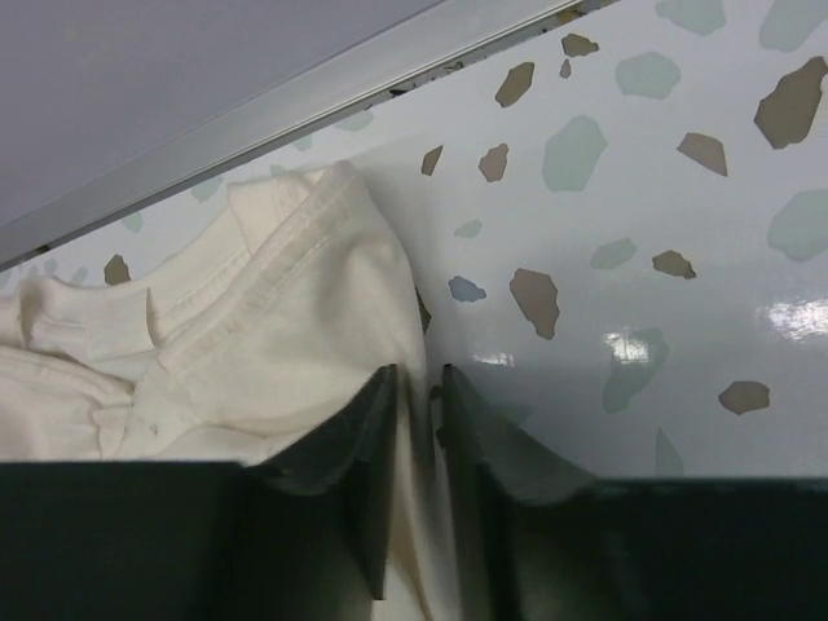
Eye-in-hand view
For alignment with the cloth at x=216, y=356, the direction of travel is left.
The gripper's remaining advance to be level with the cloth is 2 cm.
